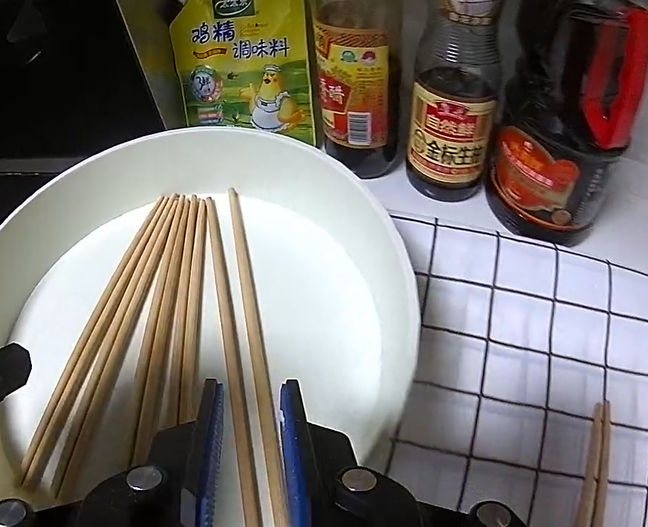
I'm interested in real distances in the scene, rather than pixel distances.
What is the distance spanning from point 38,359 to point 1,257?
80 mm

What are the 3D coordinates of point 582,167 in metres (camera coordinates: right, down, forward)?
(0.174, -0.065, 0.248)

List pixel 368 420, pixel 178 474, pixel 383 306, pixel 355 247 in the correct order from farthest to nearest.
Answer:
pixel 355 247, pixel 383 306, pixel 368 420, pixel 178 474

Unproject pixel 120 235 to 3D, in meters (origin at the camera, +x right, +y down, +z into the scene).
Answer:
(-0.154, -0.023, 0.307)

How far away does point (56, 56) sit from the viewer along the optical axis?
302mm

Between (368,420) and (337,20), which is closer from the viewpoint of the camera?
(368,420)

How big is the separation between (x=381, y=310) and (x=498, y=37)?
19.9 centimetres

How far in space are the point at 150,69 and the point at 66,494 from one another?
0.323 m

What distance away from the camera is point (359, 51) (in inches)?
10.51

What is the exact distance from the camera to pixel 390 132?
0.331 m

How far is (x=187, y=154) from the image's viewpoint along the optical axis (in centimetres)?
30.1

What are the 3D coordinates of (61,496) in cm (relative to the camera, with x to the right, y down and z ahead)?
(-14.4, 13.1, 18.7)

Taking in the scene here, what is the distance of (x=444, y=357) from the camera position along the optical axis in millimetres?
264

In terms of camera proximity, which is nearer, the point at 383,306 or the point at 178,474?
the point at 178,474

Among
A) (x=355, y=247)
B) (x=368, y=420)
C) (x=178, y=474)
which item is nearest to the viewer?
(x=178, y=474)

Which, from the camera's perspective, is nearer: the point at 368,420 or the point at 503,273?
the point at 368,420

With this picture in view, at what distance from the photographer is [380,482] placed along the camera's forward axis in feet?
0.252

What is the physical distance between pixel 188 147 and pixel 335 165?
0.114 m

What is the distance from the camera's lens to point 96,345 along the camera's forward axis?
0.248 metres

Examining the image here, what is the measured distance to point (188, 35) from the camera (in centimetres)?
33.5

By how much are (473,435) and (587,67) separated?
235 millimetres

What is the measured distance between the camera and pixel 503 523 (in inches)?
2.59

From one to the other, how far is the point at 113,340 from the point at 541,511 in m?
0.284
